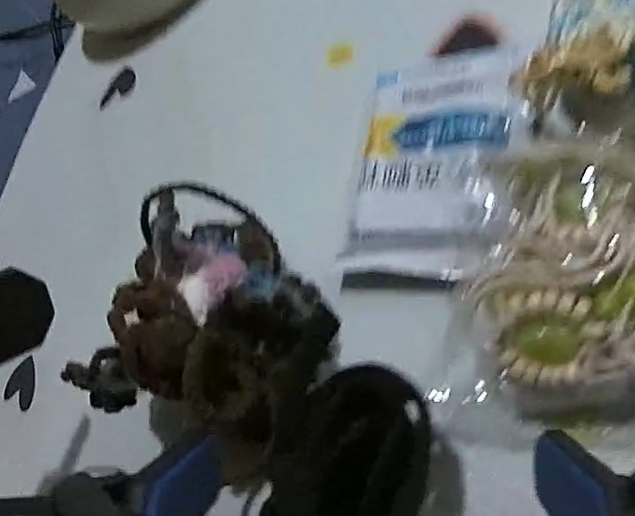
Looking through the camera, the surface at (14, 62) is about 28.2in away.
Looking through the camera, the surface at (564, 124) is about 7.4in away.
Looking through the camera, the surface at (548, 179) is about 7.1in away.
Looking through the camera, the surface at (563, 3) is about 7.9in away.
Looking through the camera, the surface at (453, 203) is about 8.6in away.
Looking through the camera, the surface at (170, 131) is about 13.1in away.
